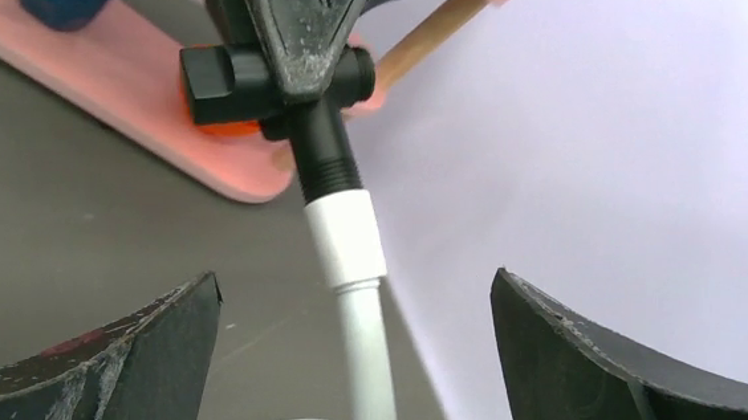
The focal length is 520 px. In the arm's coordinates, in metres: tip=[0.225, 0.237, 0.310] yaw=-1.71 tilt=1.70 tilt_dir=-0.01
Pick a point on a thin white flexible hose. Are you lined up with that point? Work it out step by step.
Thin white flexible hose: at (369, 399)
Spot straight below the gripper: below the picture
Error right in the picture ≈ 0.025 m
Error up in the picture ≈ -0.017 m (measured parallel to the ground, though from here the point appears above the landing spot)
Picture right, in the arm's axes = (cos(yaw), sin(yaw)) = (cos(-1.71), sin(-1.71)) = (-0.139, -0.990)
Picture up, in the arm's axes = (-sin(yaw), cos(yaw)) = (0.990, -0.139)
Move = error right × picture right + error up × picture up = 0.025 × (-0.139, -0.990) + (-0.017) × (0.990, -0.139) = (-0.020, -0.022) m
New position = tip + move = (0.225, 0.237) + (-0.020, -0.022) = (0.205, 0.215) m
Length of the move = √((-0.020)² + (-0.022)²) = 0.030 m
Lined up (within 0.02 m)? 0.030 ≥ 0.02, so no
